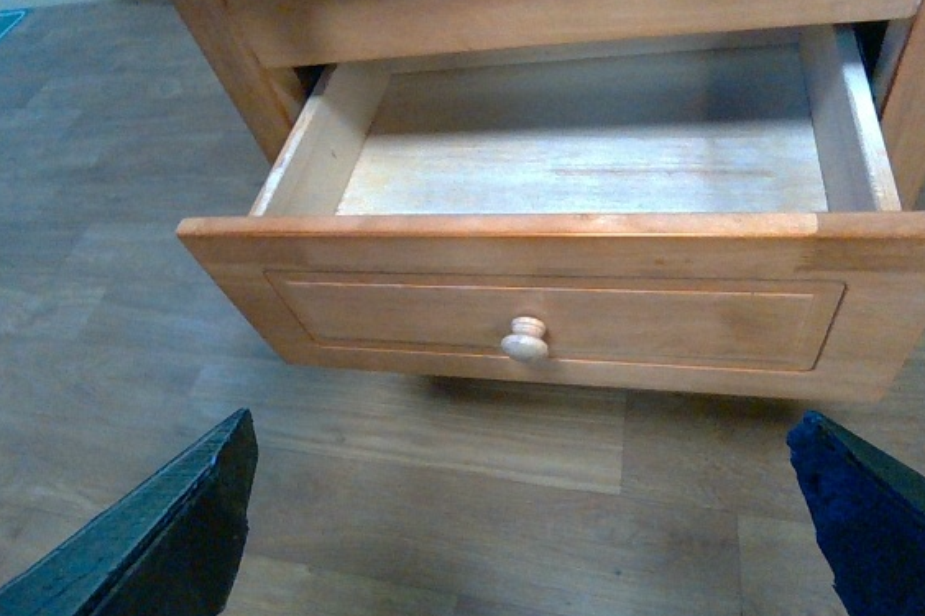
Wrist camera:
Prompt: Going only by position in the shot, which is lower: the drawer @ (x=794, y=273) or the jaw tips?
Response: The jaw tips are lower in the shot.

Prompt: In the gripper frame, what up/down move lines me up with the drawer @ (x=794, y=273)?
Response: The gripper should go 7.0 cm down.

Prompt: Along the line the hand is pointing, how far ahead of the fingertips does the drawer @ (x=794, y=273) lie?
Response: That'd be 17.2 cm.

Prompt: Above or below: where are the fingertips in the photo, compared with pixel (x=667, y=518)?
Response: In the photo, the fingertips are above pixel (x=667, y=518).

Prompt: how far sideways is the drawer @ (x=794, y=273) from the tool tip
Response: It's 13.8 cm to the right.

